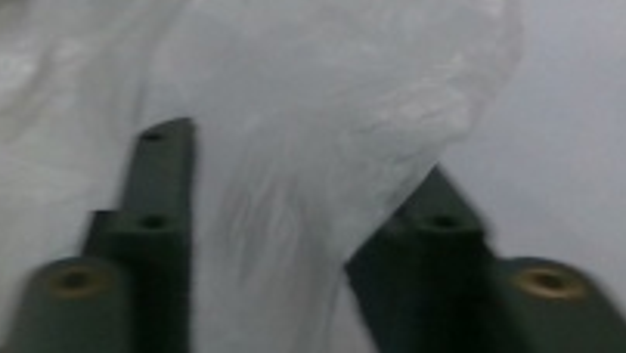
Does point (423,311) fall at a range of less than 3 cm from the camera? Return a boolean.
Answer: False
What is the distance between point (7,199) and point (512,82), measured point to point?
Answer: Roughly 11.2 cm in a straight line.
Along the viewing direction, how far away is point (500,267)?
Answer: Somewhere near 7.8 cm.
